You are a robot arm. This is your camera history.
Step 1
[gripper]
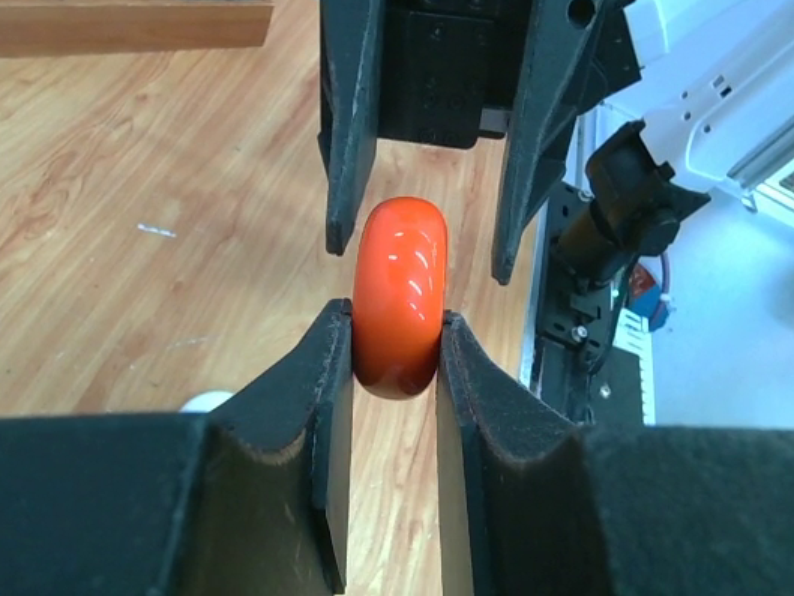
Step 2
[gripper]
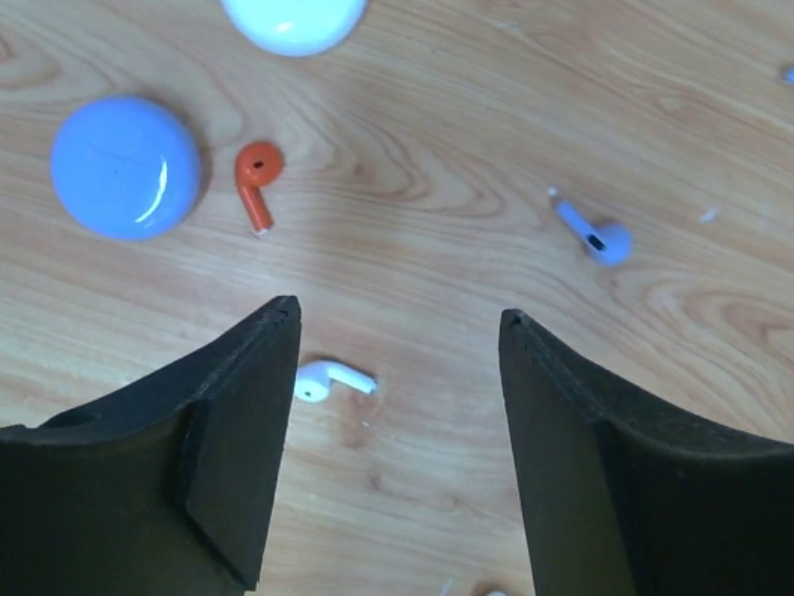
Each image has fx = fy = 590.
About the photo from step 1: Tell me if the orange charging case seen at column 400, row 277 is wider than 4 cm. No.
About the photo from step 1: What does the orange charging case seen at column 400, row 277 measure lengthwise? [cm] Approximately 4.5 cm.
